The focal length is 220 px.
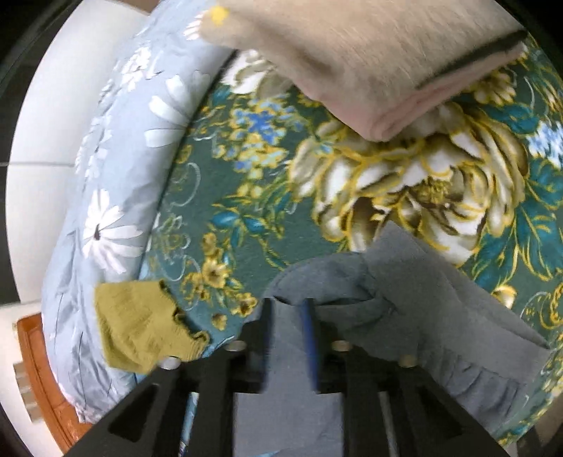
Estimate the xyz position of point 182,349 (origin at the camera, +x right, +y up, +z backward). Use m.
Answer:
(-0.160, -0.165, -0.287)

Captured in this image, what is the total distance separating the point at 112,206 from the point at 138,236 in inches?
3.07

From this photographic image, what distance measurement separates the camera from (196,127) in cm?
26.5

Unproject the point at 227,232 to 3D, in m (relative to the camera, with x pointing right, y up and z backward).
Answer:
(-0.067, 0.016, -0.251)

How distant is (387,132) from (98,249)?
1.703ft

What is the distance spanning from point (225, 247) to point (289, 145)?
139mm

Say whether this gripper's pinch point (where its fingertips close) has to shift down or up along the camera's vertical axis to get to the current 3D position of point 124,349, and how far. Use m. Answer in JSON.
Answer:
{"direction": "down", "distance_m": 0.198}

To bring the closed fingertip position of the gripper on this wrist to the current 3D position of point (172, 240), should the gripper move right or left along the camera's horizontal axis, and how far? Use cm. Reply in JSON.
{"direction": "left", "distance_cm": 17.3}

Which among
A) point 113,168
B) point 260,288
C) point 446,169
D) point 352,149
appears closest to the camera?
point 446,169

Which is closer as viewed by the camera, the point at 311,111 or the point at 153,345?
the point at 311,111

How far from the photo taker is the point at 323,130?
0.617 ft

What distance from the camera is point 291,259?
0.215 metres

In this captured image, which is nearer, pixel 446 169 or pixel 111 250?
pixel 446 169

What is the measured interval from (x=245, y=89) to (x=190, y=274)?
0.266 metres

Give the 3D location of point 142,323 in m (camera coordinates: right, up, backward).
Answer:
(-0.259, -0.144, -0.318)

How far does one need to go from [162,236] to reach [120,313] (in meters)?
0.190

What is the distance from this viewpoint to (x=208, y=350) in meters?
0.290

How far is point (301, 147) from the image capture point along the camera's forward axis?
0.657 feet

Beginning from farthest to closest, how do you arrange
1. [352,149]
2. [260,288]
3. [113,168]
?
[113,168] > [260,288] > [352,149]

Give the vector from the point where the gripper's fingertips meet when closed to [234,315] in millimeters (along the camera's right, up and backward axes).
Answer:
(-63, -52, -129)

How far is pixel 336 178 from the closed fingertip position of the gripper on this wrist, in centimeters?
12.3

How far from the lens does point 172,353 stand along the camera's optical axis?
0.996 feet

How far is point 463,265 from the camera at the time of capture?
138mm

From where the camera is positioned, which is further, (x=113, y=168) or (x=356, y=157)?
(x=113, y=168)

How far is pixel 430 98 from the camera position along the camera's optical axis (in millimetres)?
121

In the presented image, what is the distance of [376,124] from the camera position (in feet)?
0.459

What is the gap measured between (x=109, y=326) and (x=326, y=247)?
479mm
